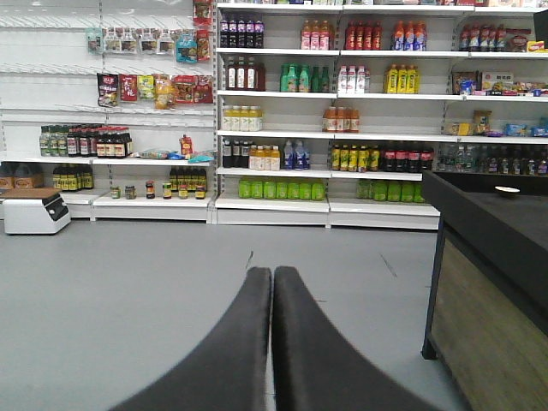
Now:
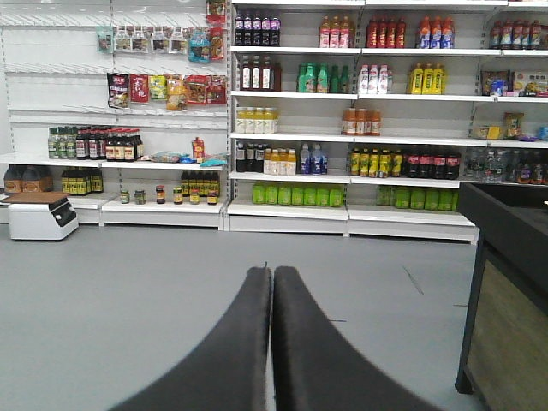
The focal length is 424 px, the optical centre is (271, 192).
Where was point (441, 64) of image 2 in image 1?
[414, 65]
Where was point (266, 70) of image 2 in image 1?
[251, 71]
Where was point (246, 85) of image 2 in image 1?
[231, 84]
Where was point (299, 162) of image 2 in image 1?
[282, 158]
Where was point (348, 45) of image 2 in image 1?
[328, 47]
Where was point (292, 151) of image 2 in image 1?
[276, 147]
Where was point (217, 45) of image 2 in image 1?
[203, 47]
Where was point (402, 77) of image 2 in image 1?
[378, 77]
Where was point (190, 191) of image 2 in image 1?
[179, 186]
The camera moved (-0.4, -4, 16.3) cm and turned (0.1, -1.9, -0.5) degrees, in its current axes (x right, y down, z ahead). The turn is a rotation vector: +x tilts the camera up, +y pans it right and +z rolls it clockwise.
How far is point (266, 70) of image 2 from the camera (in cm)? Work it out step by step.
In image 1: (251, 71)
Lens distortion: small
Corrected for the turn = (251, 71) rotated by (-0.1, 1.9, 0.5) degrees = (266, 72)
Shift in y = 72 - 70 = 2 px, too small to triangulate
Estimated depth ~ 293.7 cm
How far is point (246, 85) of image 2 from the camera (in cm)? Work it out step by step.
In image 1: (231, 84)
Lens distortion: small
Corrected for the turn = (231, 84) rotated by (-0.1, 1.9, 0.5) degrees = (246, 85)
Shift in x = 246 - 246 = 0 px, too small to triangulate
Estimated depth ~ 297.5 cm
